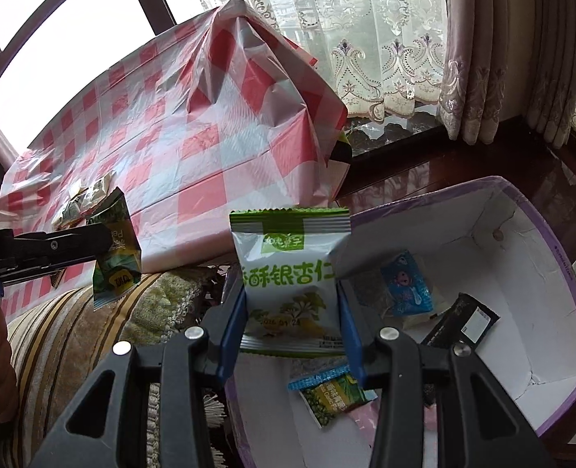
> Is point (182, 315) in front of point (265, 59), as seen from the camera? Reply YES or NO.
YES
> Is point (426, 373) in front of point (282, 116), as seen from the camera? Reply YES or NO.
YES
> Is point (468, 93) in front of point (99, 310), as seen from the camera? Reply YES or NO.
NO
